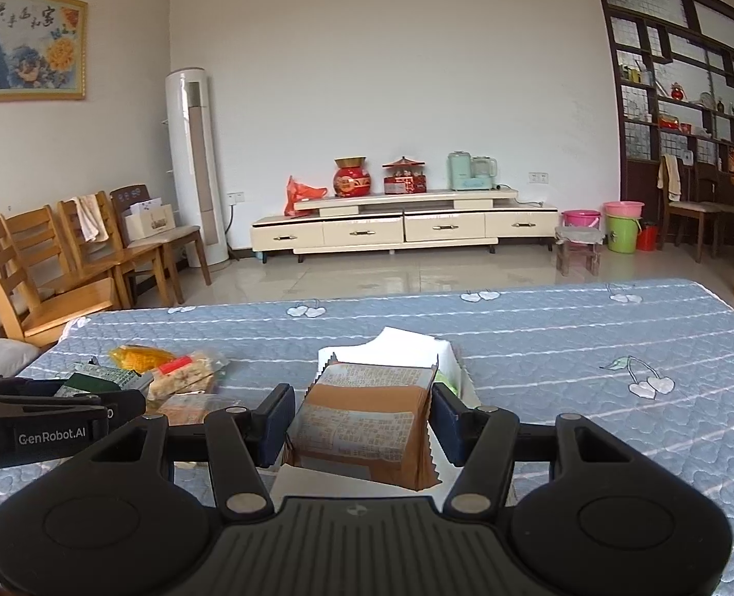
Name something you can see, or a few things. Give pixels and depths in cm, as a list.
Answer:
- brown snack packet [364, 427]: 11.2 cm

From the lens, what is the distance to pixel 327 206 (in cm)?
264.7

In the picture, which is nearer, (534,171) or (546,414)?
(546,414)

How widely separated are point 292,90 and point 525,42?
1.783 metres

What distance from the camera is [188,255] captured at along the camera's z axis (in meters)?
2.730

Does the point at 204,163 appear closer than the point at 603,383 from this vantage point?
No

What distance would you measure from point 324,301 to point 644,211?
289.4cm

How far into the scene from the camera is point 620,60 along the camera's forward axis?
6.745ft

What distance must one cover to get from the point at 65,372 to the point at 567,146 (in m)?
3.027

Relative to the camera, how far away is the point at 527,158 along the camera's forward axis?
98.44 inches

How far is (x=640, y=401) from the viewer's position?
322 millimetres

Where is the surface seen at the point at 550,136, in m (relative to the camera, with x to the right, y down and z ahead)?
(1.340, -1.184, 2.408)

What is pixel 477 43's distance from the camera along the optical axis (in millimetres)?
2240

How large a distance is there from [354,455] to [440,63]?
287.1 centimetres

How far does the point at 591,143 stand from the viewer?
2.359m

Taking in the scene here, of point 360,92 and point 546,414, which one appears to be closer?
point 546,414

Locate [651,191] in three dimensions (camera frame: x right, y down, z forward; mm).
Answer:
(2214, -831, 2300)

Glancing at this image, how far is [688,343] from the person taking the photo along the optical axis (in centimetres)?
39.6
